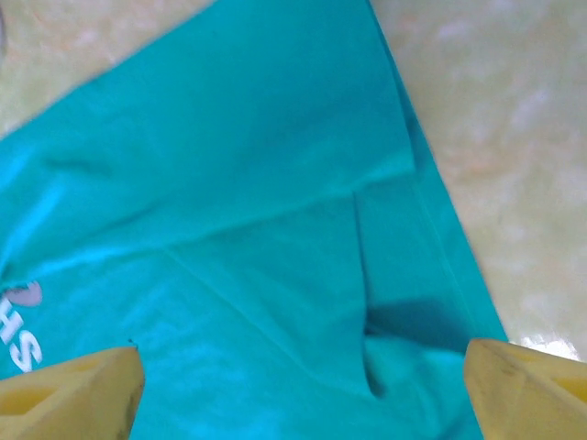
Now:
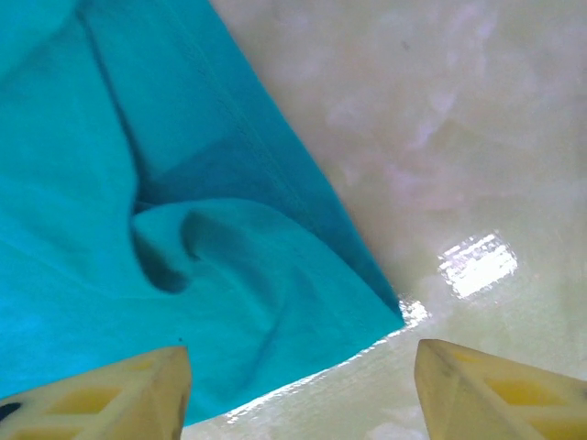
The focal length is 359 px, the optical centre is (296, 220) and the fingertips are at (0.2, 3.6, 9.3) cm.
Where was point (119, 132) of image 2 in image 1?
[358, 267]
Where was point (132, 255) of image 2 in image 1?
[362, 366]
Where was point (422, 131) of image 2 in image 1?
out of view
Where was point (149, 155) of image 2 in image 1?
[374, 286]
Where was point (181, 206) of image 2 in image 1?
[407, 346]
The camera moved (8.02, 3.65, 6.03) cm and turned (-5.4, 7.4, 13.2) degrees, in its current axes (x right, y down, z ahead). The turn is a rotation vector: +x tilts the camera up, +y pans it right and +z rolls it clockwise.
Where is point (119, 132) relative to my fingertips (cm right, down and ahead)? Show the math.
Match in image 1: (358, 267)
Lens distortion: small
With the camera's turn undone = (358, 267) rotated by (5.4, -7.4, -13.2) degrees = (316, 223)
Shift in x = 316 - 119 = 197 px
Pixels from centre = 316 - 296 = 20 px
Depth = (focal length * move right - pixels from centre * move ahead) / shift = (359 * 8.02 - 20 * 6.03) / 197 = (2879.18 - 120.6) / 197 = 2758.58 / 197 = 14.0 cm
Right of the camera = (x - centre x) * depth / focal length = (119 - 296) * 14.0 / 359 = -6.9 cm
Down from the camera = (y - centre y) * depth / focal length = (132 - 220) * 14.0 / 359 = -3.4 cm
Offset = (right, down, depth) - fingertips = (-6.9, -3.4, 14.0) - (0.2, 3.6, 9.3) = (-7.1, -7.0, 4.7) cm
Between the fingers? no
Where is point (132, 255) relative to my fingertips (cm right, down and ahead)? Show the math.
Match in image 1: (362, 366)
Lens distortion: small
With the camera's turn undone = (362, 366) rotated by (5.4, -7.4, -13.2) degrees = (340, 313)
Shift in x = 340 - 132 = 208 px
Pixels from centre = 340 - 296 = 44 px
Depth = (focal length * move right - pixels from centre * move ahead) / shift = (359 * 8.02 - 44 * 6.03) / 208 = (2879.18 - 265.32) / 208 = 2613.86 / 208 = 12.6 cm
Right of the camera = (x - centre x) * depth / focal length = (132 - 296) * 12.6 / 359 = -5.8 cm
Down from the camera = (y - centre y) * depth / focal length = (255 - 220) * 12.6 / 359 = 1.2 cm
Offset = (right, down, depth) - fingertips = (-5.8, 1.2, 12.6) - (0.2, 3.6, 9.3) = (-6.0, -2.4, 3.3) cm
Between the fingers? no
